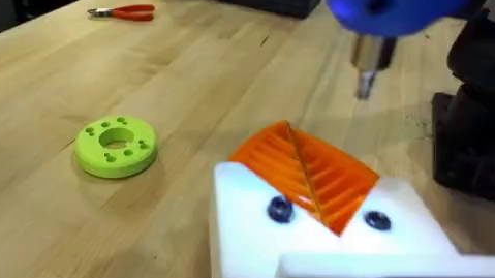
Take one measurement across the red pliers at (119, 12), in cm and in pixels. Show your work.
Real size ≈ 12.5 cm
Edge pixels: (89, 12), (152, 12)
Size in pixels = 152 − 89 = 63 px
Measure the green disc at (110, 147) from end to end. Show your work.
Real size ≈ 8.5 cm
Edge pixels: (74, 147), (155, 147)
Size in pixels = 155 − 74 = 81 px
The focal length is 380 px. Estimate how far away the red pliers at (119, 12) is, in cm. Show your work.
Depth = focal length × real size ÷ size in pixels = 380 × 12.5 ÷ 63 = 75.4 cm
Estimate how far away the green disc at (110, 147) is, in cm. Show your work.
Depth = focal length × real size ÷ size in pixels = 380 × 8.5 ÷ 81 = 39.9 cm
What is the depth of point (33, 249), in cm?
32.0
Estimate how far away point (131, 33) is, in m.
0.69
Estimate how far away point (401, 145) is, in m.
0.46
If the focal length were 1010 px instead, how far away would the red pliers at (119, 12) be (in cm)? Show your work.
Depth = focal length × real size ÷ size in pixels = 1010 × 12.5 ÷ 63 = 200.4 cm
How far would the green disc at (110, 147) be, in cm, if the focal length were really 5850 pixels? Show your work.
Depth = focal length × real size ÷ size in pixels = 5850 × 8.5 ÷ 81 = 613.9 cm
